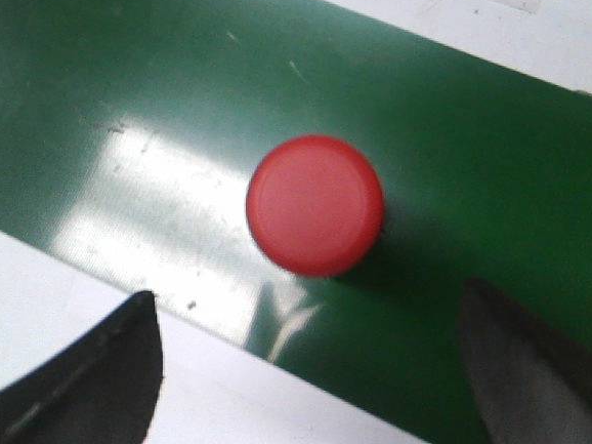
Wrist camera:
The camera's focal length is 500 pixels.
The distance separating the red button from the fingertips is 3.3 cm.
